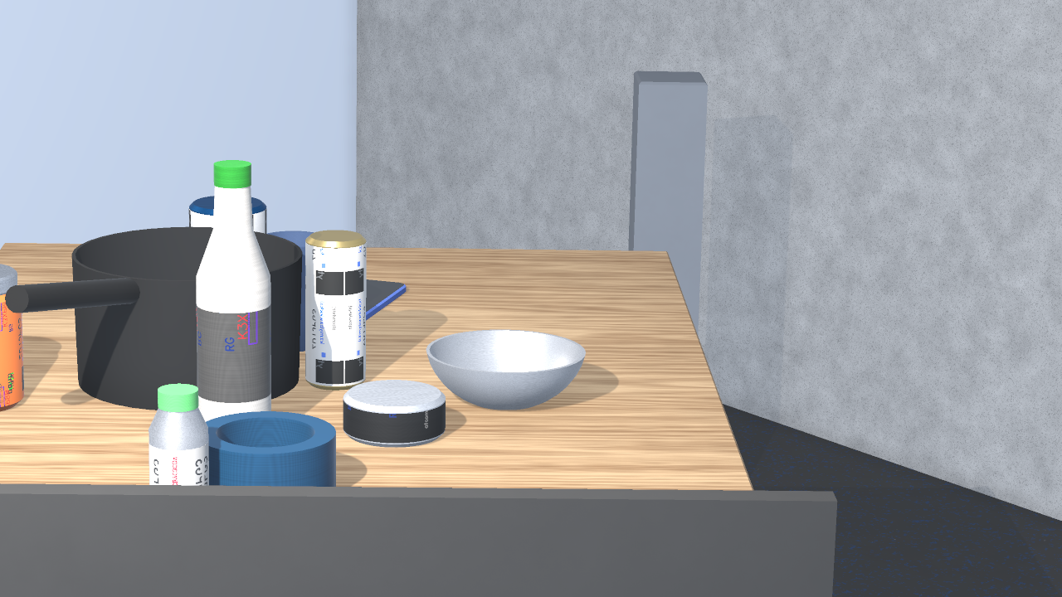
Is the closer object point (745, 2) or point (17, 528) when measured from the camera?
point (17, 528)

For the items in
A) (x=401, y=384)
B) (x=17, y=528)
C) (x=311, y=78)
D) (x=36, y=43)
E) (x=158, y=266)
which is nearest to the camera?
(x=17, y=528)

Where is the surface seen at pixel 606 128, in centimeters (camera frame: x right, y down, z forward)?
(16.2, -36.7, 558.5)

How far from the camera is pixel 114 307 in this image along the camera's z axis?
2.193 metres

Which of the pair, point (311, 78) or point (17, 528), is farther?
point (311, 78)

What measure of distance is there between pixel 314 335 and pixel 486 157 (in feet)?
12.070

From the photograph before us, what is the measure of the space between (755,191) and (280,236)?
293.0 cm

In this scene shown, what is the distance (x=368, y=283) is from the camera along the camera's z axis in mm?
2608

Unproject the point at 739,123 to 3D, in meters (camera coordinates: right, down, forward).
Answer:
(0.424, -0.355, 5.262)

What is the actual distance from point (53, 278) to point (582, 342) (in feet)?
1.873

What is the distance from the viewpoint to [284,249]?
7.619ft

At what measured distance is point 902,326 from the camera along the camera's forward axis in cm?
499.4

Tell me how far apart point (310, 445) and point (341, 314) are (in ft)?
0.994

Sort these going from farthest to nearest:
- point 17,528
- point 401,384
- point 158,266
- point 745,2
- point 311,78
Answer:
point 311,78 → point 745,2 → point 158,266 → point 401,384 → point 17,528

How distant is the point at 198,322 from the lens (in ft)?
6.870

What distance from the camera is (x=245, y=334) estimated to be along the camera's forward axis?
208.2 centimetres

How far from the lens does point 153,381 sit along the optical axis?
2198 mm

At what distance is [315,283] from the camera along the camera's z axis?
224.9 centimetres

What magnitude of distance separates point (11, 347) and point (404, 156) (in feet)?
13.148

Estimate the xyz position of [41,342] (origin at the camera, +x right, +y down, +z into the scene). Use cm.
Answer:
(-45.3, 4.0, 240.2)

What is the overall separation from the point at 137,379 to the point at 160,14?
3783 mm

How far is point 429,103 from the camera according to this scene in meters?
6.061

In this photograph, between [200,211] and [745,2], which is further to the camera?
[745,2]
